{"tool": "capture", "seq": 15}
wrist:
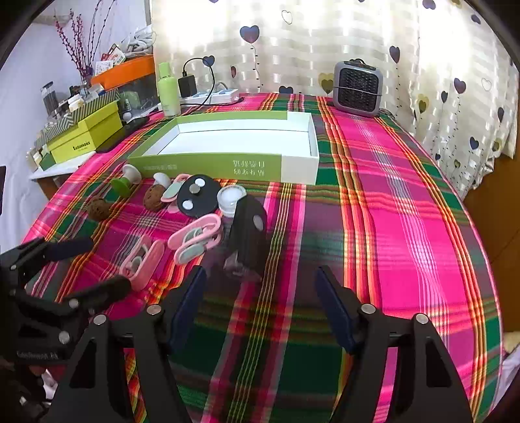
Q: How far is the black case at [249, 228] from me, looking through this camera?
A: 14.1 centimeters.
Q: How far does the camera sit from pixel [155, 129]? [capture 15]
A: 38.5 centimeters.
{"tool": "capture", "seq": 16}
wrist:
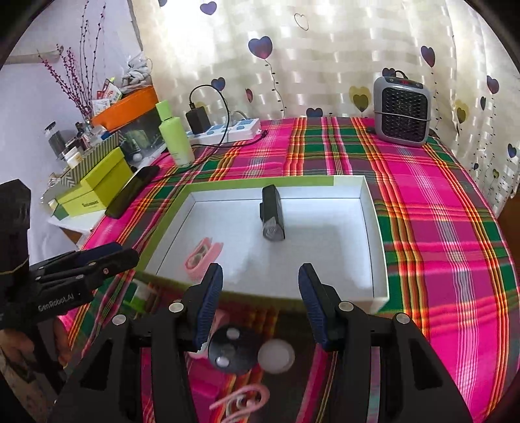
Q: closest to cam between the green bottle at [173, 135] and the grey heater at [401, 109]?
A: The grey heater.
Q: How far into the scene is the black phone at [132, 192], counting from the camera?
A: 36.9 centimeters.
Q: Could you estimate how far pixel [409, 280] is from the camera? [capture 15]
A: 12.5 centimeters.
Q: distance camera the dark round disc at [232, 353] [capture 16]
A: 12.9 centimeters.
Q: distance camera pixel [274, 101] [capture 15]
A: 46.7 centimeters.
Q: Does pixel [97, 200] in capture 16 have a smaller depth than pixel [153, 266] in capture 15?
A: No.
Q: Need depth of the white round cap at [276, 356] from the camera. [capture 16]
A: 12.1 centimeters.
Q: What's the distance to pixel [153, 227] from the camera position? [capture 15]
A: 18.1 centimeters.
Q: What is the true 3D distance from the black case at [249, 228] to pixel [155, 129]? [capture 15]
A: 39.8 centimeters.
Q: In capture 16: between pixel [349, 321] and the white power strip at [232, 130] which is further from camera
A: The white power strip at [232, 130].
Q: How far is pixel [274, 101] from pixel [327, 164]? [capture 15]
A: 33.9 centimeters.
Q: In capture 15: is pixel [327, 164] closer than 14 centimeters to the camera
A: No.
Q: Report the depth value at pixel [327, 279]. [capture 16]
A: 17.1 centimeters.
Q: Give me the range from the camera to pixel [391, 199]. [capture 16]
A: 21.6 centimeters.
